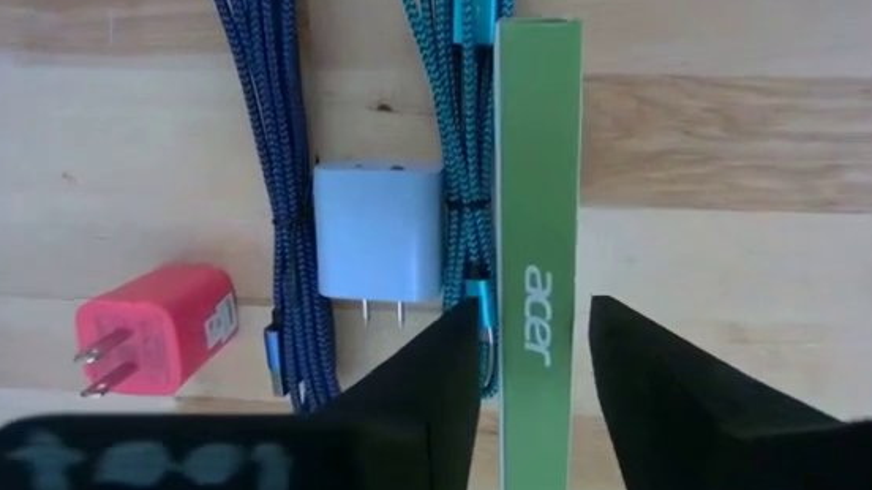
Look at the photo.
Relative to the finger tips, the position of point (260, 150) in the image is higher.
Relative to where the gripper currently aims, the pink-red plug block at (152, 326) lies 12.2cm to the left and 3.1cm down.
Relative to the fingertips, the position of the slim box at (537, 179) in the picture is higher.
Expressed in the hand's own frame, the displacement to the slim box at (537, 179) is 0.2cm to the left, 3.1cm up and 0.0cm forward.
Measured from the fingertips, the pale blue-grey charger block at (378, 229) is 7.5cm away.
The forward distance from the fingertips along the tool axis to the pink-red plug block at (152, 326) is 4.8cm.
